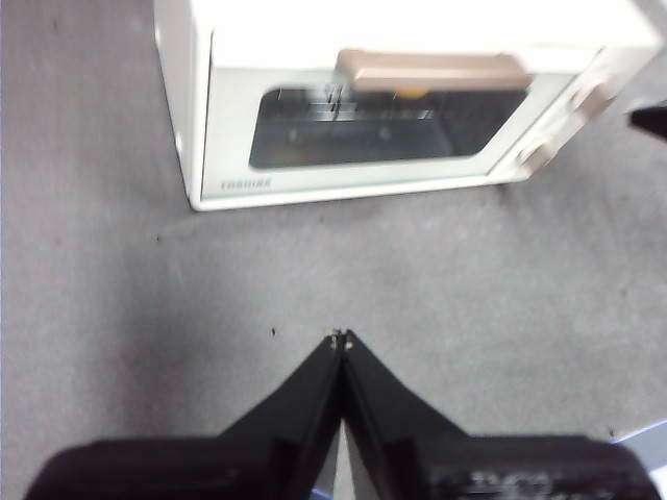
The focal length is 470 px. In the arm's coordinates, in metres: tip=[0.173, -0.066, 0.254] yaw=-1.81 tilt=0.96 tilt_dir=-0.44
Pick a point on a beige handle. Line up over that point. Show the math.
Beige handle: at (397, 72)
Going straight down, the gripper lands at: (245, 484)
Error right in the image ≈ 0.049 m
Error up in the image ≈ 0.199 m
Image right, in the arm's axes = (cos(yaw), sin(yaw)) = (cos(-1.81), sin(-1.81)) = (-0.237, -0.972)
Image up, in the arm's axes = (-sin(yaw), cos(yaw)) = (0.972, -0.237)
Move = error right × image right + error up × image up = 0.049 × (-0.237, -0.972) + 0.199 × (0.972, -0.237) = (0.182, -0.095) m
Goal = tip + move = (0.173, -0.066) + (0.182, -0.095) = (0.355, -0.161) m
Length of the move = √(0.182² + (-0.095)²) = 0.205 m
Lined up before moving (within 0.02 m)? 0.205 ≥ 0.02, so no
